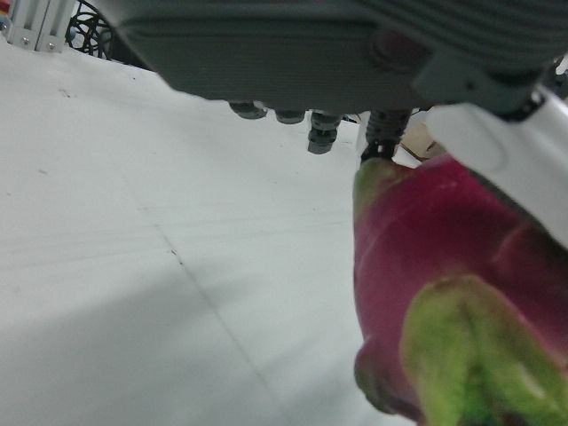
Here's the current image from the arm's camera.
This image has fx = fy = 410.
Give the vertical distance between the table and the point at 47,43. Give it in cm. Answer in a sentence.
Measured up from the table, the point at 47,43 is at 1.7 centimetres.

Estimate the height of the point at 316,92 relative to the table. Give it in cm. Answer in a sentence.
The point at 316,92 is 24.2 centimetres above the table.

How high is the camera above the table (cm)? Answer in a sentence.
The lens's height over the table is 26.0 centimetres.

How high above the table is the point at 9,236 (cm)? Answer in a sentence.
The point at 9,236 is 0.0 centimetres above the table.

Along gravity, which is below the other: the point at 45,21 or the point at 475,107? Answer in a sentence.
Of the point at 45,21 and the point at 475,107, the point at 45,21 is lower.

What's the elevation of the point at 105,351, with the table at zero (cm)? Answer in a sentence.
Measured up from the table, the point at 105,351 is at 0.0 centimetres.

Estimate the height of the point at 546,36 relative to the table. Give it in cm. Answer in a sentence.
Measured up from the table, the point at 546,36 is at 27.3 centimetres.

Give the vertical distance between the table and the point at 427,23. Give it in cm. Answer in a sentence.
The point at 427,23 is 26.5 centimetres above the table.

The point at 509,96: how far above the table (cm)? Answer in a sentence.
The point at 509,96 is 26.4 centimetres above the table.

